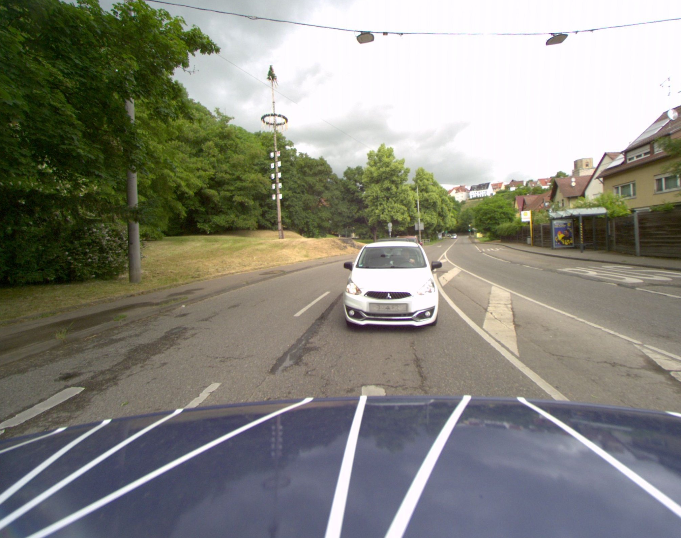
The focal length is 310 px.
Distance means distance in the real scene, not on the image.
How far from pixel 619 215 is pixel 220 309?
19.4m

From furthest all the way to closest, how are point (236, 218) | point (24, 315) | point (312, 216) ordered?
point (312, 216), point (236, 218), point (24, 315)

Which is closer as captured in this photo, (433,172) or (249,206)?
(249,206)

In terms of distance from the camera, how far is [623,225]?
14.8 meters

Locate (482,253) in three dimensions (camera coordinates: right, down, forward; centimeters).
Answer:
(1233, -133, 2563)

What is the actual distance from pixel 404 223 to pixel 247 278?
33.0m

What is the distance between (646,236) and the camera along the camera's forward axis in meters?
12.7

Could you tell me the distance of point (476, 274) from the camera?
12.6 meters

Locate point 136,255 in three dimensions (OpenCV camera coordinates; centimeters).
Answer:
(-666, -51, 1067)

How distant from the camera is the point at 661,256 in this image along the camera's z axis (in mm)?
12081

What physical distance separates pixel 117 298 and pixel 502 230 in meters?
44.9

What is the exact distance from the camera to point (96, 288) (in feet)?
34.7

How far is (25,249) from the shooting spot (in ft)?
24.0

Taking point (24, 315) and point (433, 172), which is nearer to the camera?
point (24, 315)

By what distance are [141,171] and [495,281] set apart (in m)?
11.3

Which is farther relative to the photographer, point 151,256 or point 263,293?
point 151,256

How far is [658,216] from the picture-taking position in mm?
12069

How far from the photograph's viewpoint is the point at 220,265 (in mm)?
15869

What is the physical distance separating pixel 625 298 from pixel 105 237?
16262 millimetres

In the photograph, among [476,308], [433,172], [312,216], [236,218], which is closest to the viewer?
[476,308]

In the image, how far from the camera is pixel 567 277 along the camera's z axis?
1087 centimetres

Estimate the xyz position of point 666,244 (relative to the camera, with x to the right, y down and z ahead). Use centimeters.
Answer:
(1372, -102, 1180)

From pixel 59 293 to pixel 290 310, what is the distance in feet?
24.2
